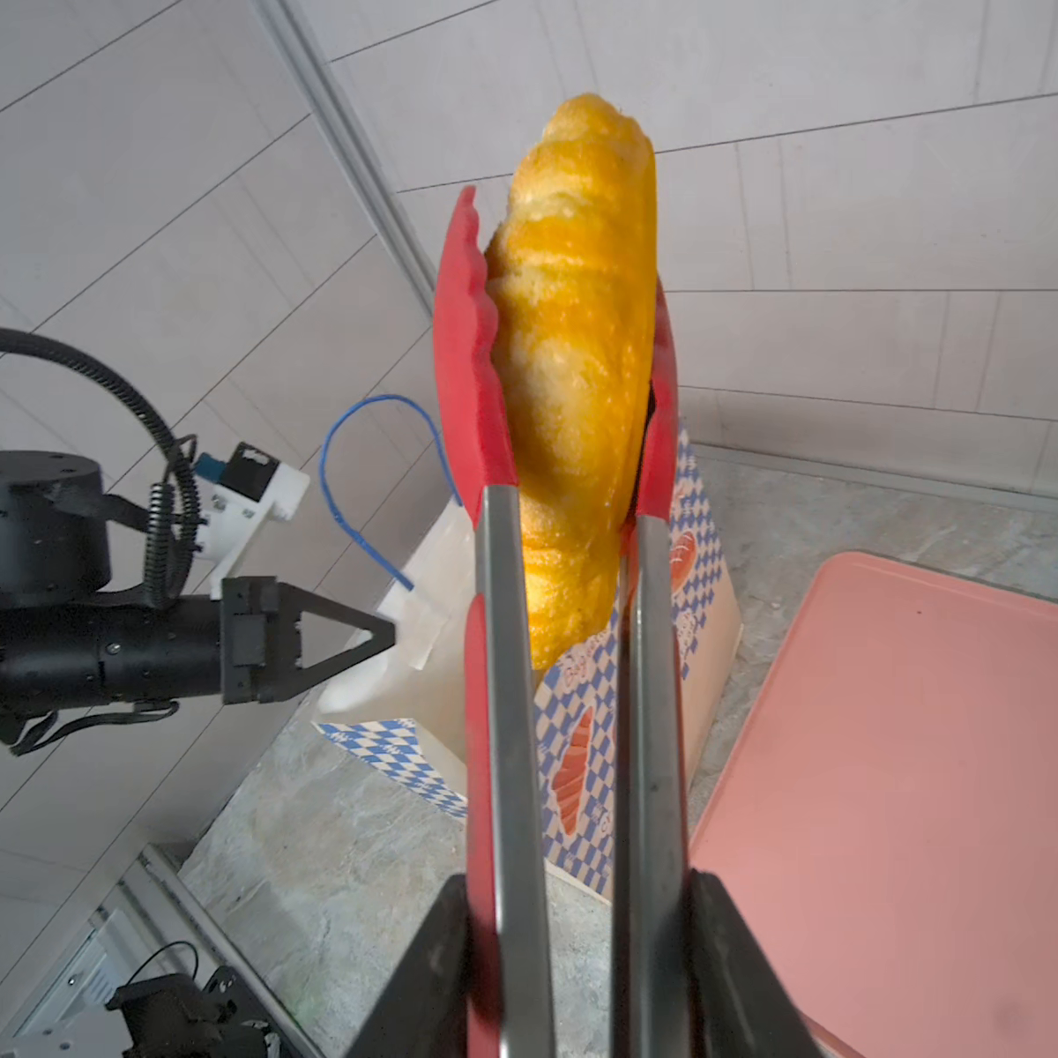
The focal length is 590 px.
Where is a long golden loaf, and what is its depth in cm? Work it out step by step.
Position in the image: (569, 255)
Edge pixels: (571, 100), (571, 645)
Span in the image = 645 − 100 = 545 px
True span ≈ 10.4 cm
Distance = focal length × true span / span in the image = 590 × 10.4 / 545 = 11.3 cm
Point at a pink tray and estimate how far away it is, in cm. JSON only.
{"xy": [915, 835], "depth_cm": 45.9}
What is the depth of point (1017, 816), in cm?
44.4
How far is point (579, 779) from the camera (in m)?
0.375
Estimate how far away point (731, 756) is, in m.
0.533
